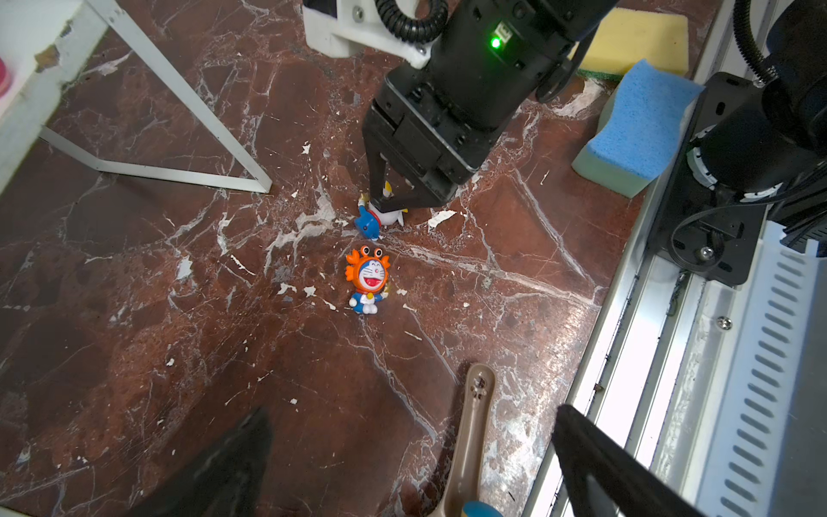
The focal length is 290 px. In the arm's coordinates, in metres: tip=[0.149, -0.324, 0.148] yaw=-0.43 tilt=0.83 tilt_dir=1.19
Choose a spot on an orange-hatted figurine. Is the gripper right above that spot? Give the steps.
Orange-hatted figurine: pixel (366, 272)
Where the gripper would land: (419, 395)
Gap right in the picture ≈ -0.040 m
Gap up in the picture ≈ 0.085 m
Picture right, in the arm's axes = (cos(yaw), sin(yaw)) = (cos(-0.43), sin(-0.43)) = (0.909, -0.417)
Picture up, in the arm's axes = (-sin(yaw), cos(yaw)) = (0.417, 0.909)
Move = gap right × picture right + gap up × picture up = -0.040 × (0.909, -0.417) + 0.085 × (0.417, 0.909) = (-0.001, 0.094) m
Goal = tip + move = (0.149, -0.324) + (-0.001, 0.094) = (0.148, -0.230) m
Length of the move = √((-0.001)² + 0.094²) = 0.094 m
Lined up (within 0.02 m)? 0.094 ≥ 0.02, so no
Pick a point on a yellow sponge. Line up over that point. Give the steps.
Yellow sponge: pixel (635, 35)
Where the gripper would land: (419, 395)
Gap right in the picture ≈ 0.224 m
Gap up in the picture ≈ 0.310 m
Picture right, in the arm's axes = (cos(yaw), sin(yaw)) = (cos(-0.43), sin(-0.43)) = (0.909, -0.417)
Picture up, in the arm's axes = (-sin(yaw), cos(yaw)) = (0.417, 0.909)
Move = gap right × picture right + gap up × picture up = 0.224 × (0.909, -0.417) + 0.310 × (0.417, 0.909) = (0.333, 0.188) m
Goal = tip + move = (0.149, -0.324) + (0.333, 0.188) = (0.482, -0.136) m
Length of the move = √(0.333² + 0.188²) = 0.382 m
Lined up before the move (within 0.02 m)? 0.382 ≥ 0.02, so no
